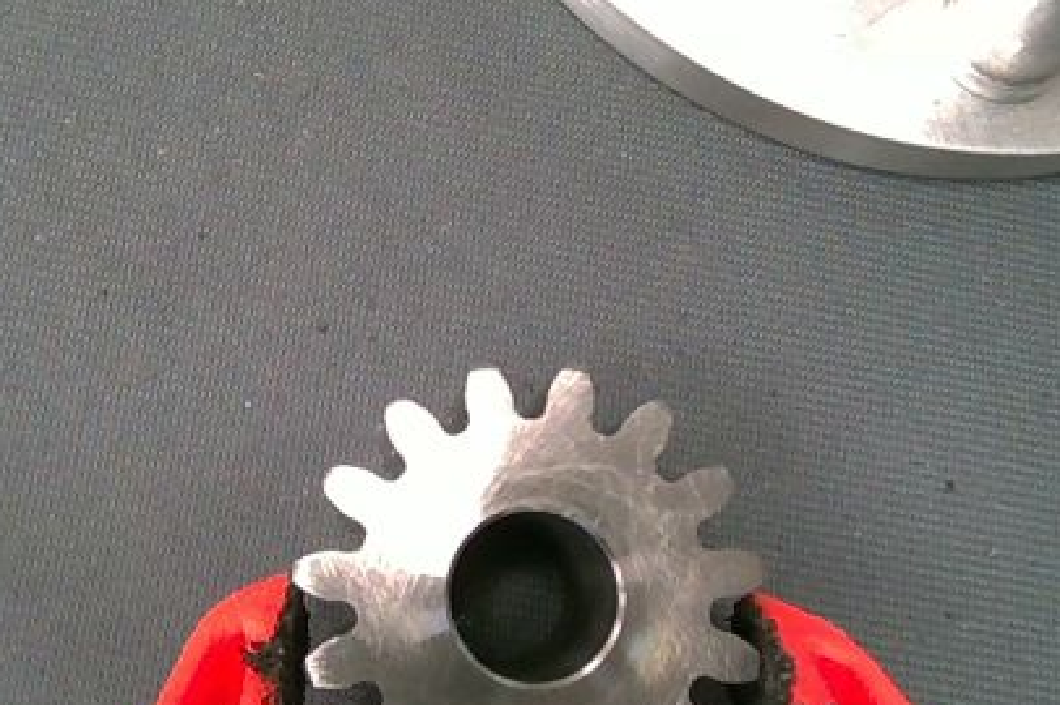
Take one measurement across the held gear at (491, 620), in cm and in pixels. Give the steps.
Actual size ≈ 3.8 cm
Edges: (317, 683), (703, 546)
Size in the image = √((703 − 317)² + (683 − 546)²) = 410 px
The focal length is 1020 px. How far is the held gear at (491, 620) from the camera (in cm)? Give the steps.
Depth = focal length × actual size / size in the image = 1020 × 3.8 / 410 = 9.5 cm
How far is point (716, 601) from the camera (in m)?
0.097
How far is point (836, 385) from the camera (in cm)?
11.7
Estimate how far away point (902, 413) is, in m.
0.117
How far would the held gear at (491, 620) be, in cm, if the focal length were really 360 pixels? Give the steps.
Depth = focal length × actual size / size in the image = 360 × 3.8 / 410 = 3.3 cm
